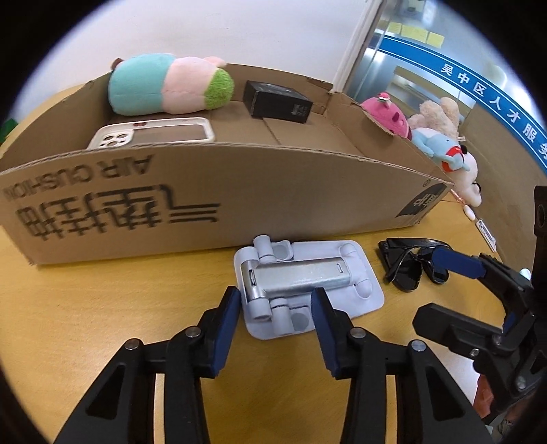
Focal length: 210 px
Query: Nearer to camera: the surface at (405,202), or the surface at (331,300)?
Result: The surface at (331,300)
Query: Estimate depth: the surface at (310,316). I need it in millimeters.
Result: About 124 mm
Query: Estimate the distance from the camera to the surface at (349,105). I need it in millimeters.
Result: About 338 mm
